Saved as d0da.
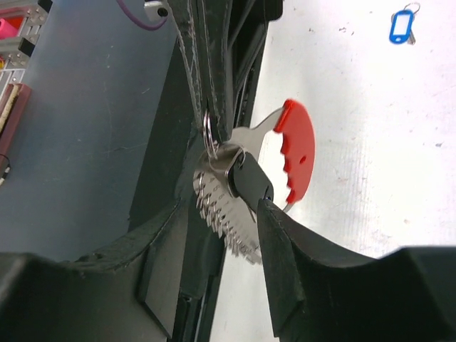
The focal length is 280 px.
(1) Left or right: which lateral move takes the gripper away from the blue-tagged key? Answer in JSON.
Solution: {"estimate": "left"}
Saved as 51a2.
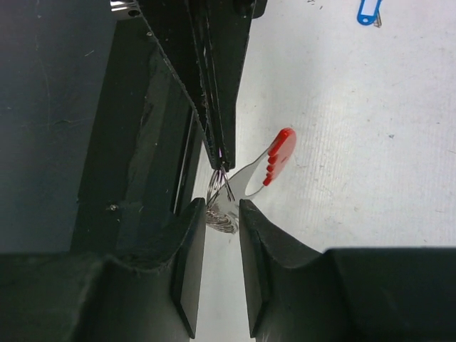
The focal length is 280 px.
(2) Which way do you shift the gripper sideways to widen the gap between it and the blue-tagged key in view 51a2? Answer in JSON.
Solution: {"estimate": "left"}
